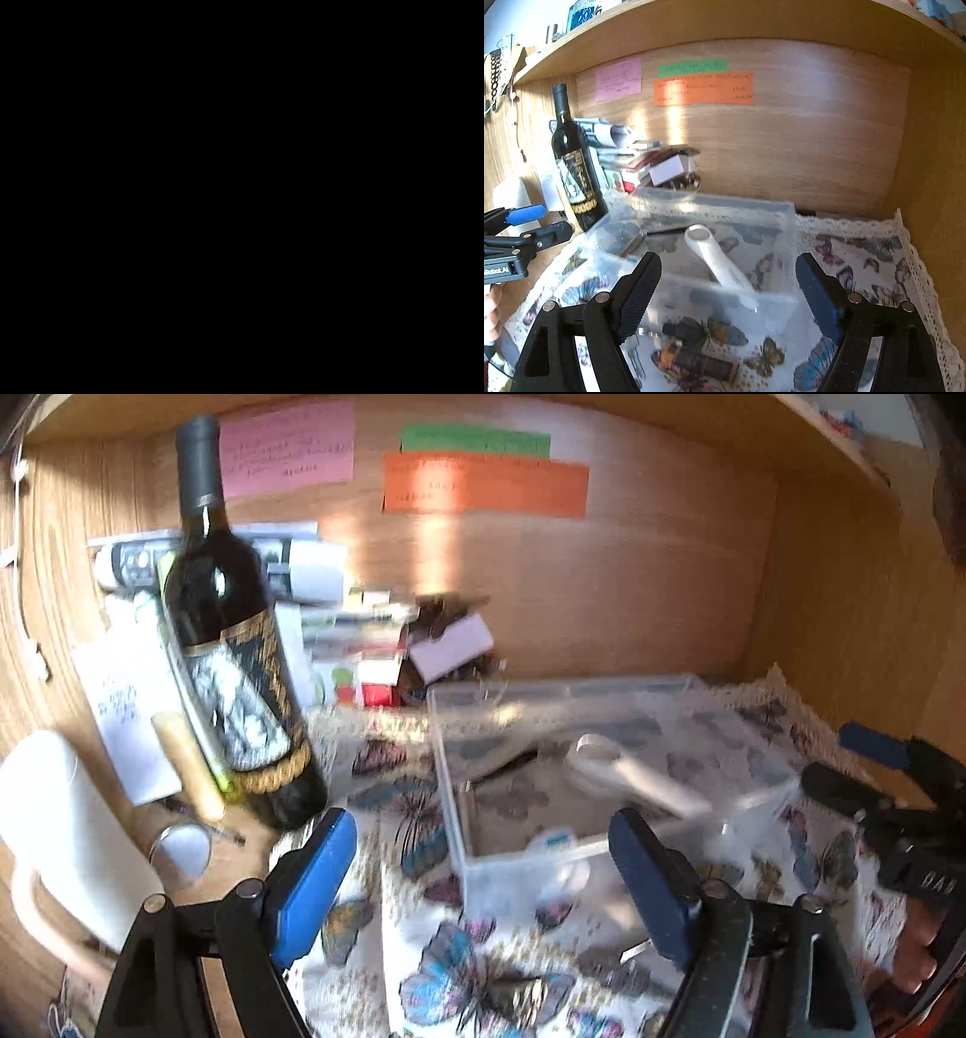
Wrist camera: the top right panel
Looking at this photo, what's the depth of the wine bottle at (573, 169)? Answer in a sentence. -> The camera sees the wine bottle at (573, 169) at a depth of 28.4 cm.
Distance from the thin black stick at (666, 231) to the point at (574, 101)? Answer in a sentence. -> Between the point at (574, 101) and the thin black stick at (666, 231), the distance is 45.4 cm.
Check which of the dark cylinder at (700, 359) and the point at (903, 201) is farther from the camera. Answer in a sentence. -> Given the dark cylinder at (700, 359) and the point at (903, 201), the farther one from the lens is the point at (903, 201).
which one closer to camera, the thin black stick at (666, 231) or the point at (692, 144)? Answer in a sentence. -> Of the thin black stick at (666, 231) and the point at (692, 144), the camera is closer to the thin black stick at (666, 231).
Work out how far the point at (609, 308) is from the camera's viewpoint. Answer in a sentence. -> From where the picture was taken, the point at (609, 308) is about 6.0 cm away.
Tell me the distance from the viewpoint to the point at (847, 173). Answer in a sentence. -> In this image, the depth of the point at (847, 173) is roughly 35.7 cm.
